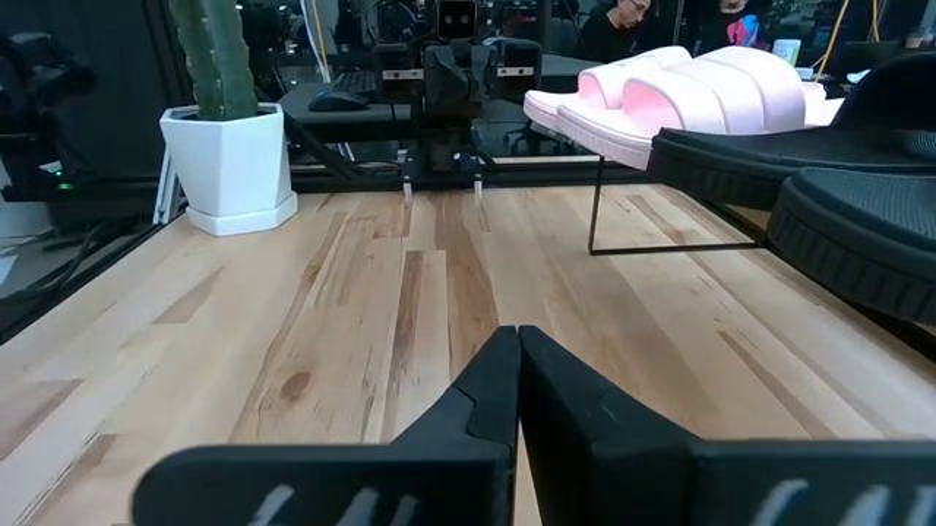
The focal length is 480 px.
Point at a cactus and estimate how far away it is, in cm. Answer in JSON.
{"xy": [214, 51], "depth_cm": 52.0}
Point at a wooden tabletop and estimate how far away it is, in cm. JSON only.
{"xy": [337, 292], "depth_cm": 45.4}
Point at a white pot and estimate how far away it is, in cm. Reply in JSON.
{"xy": [227, 168], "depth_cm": 54.1}
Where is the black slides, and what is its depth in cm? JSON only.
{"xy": [841, 197], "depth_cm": 16.6}
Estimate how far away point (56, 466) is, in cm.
27.3
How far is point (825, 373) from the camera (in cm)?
34.6
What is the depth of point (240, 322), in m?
0.408
